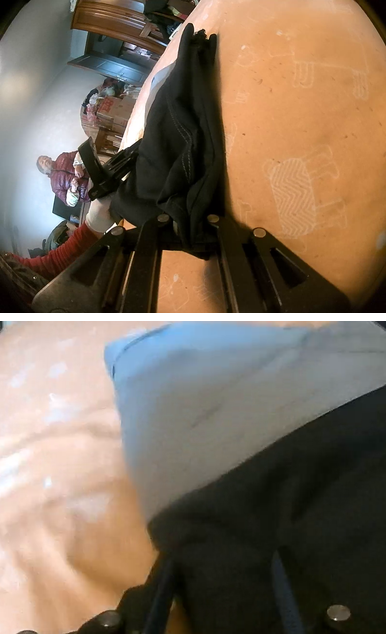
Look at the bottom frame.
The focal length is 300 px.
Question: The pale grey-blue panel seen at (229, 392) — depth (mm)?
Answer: It's 179 mm away.

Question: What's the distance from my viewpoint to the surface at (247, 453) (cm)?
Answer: 15.0 cm or so.

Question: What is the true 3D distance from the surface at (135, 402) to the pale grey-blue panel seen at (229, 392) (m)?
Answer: Approximately 0.065 m.

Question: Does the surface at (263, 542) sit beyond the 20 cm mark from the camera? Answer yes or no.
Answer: No.

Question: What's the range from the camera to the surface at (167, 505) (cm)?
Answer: I'd say 14.7 cm.

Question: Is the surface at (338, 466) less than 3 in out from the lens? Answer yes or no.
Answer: No.

